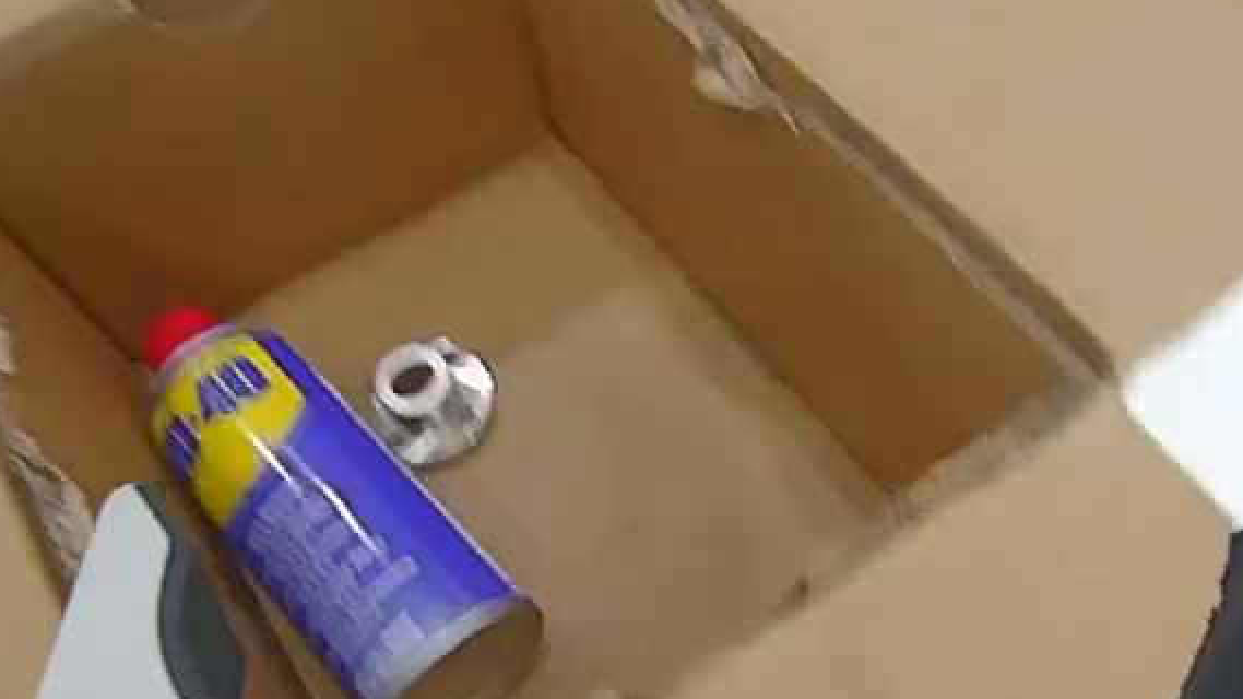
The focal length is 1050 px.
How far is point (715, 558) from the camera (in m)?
0.390
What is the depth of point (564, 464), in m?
0.414
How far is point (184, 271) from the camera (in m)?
0.428
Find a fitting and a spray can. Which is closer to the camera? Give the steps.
Fitting: at (431, 405), depth ≈ 41.3 cm
Spray can: at (337, 545), depth ≈ 33.9 cm
Comparison: 33.9 < 41.3
Closer: spray can
